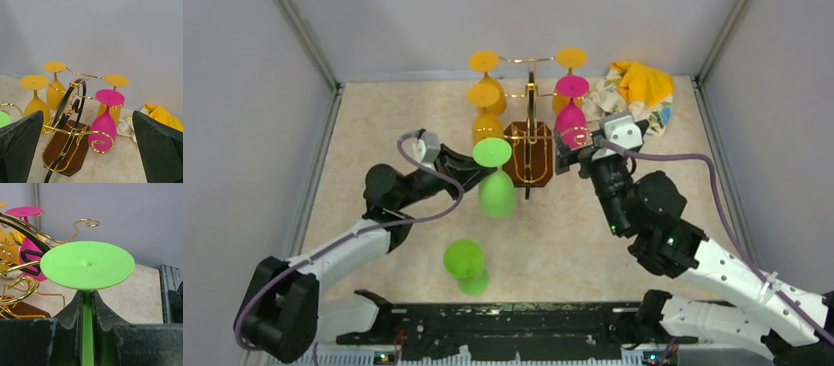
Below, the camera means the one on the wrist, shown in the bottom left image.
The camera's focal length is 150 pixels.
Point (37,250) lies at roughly 33.3 cm from the camera.
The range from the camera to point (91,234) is 80.7 cm.
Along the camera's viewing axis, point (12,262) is 27.0 cm out.
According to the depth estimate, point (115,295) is 54.1 cm from the camera.
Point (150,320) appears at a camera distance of 47.5 cm.
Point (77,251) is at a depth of 13.3 cm.
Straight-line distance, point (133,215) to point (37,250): 52.7 cm.
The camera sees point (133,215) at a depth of 69.0 cm.
